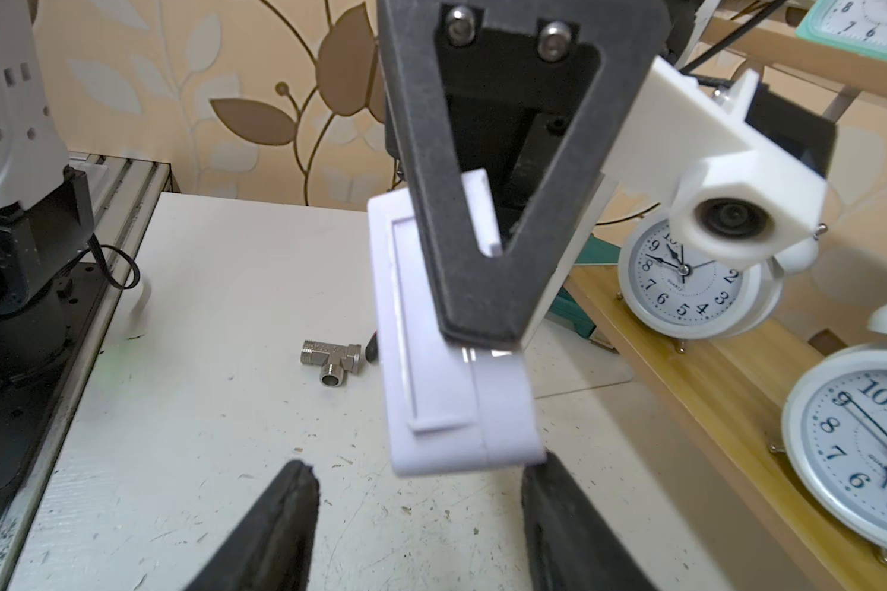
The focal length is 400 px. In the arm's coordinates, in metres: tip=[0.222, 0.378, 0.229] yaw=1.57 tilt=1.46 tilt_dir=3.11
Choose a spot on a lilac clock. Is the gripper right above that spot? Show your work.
Lilac clock: pixel (444, 400)
Where the gripper would land: (416, 482)
Gap right in the image: about -0.003 m
Gap up in the image: about -0.004 m
Image right, in the arm's axes = (cos(yaw), sin(yaw)) = (cos(1.57), sin(1.57)) = (0.001, 1.000)
Image up, in the arm's axes = (-sin(yaw), cos(yaw)) = (-1.000, 0.001)
Move = gap right * image right + gap up * image up = -0.003 * (0.001, 1.000) + (-0.004) * (-1.000, 0.001) = (0.004, -0.003) m
Target = tip + move = (0.222, 0.378) + (0.004, -0.003) = (0.226, 0.375) m
Length of the move = sqrt(0.004^2 + (-0.003)^2) = 0.005 m
Lined up (within 0.02 m)? 0.005 < 0.02, so yes
